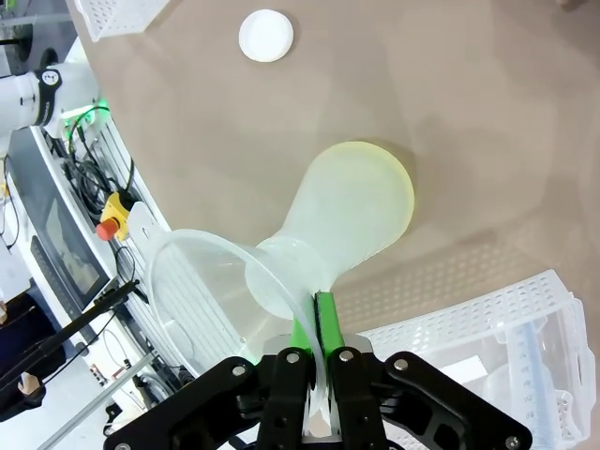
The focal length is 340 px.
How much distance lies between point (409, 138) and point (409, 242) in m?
0.099

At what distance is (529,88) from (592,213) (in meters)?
0.127

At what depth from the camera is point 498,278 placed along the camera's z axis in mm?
291

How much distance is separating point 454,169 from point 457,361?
0.716ft

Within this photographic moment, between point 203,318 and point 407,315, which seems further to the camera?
point 407,315

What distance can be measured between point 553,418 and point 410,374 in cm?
18.1

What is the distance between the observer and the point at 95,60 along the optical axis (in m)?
0.395

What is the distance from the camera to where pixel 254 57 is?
0.973 ft

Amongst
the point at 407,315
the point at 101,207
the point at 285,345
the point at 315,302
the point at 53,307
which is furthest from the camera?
the point at 53,307

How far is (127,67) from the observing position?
37.4 cm

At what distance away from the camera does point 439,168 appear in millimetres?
279

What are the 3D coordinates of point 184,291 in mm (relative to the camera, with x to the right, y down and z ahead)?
(-55, 28, 151)

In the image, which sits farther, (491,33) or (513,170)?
(513,170)

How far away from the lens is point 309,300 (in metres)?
0.137

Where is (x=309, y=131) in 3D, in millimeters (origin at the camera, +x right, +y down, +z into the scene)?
(7, -94, 314)

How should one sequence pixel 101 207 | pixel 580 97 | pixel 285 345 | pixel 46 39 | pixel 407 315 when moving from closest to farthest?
pixel 285 345, pixel 580 97, pixel 407 315, pixel 101 207, pixel 46 39

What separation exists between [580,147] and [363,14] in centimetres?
22.2

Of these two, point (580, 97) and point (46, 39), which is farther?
point (46, 39)

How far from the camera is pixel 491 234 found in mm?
280

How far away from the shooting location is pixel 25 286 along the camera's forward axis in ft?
2.735

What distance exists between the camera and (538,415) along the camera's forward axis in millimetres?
167

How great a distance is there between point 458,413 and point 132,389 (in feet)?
4.030

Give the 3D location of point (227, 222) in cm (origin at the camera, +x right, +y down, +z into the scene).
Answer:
(-8.9, -0.9, 39.7)
